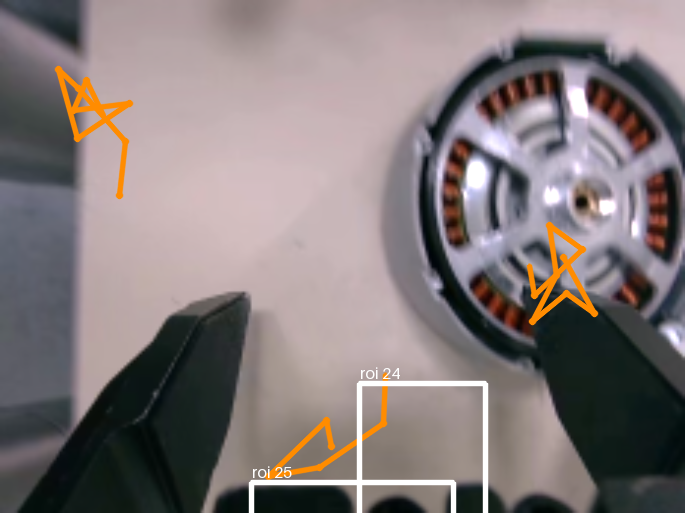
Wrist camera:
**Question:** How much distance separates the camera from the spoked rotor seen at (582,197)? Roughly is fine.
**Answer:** 5 in.

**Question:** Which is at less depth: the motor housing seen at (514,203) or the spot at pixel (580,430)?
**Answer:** The spot at pixel (580,430).

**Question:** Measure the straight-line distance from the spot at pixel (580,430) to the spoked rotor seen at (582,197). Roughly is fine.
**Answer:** 3 in.

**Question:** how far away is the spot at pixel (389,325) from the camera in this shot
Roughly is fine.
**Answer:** 5 in.

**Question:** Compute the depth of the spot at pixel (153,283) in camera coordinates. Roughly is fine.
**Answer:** 5 in.

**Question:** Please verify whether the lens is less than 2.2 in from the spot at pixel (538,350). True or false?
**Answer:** False.

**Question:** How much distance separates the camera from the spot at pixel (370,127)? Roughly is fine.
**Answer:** 5 in.

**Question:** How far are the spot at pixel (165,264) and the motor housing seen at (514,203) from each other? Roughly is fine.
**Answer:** 4 in.

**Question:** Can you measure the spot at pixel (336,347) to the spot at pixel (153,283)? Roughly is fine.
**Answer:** 2 in.

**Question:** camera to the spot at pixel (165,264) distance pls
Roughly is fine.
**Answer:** 5 in.

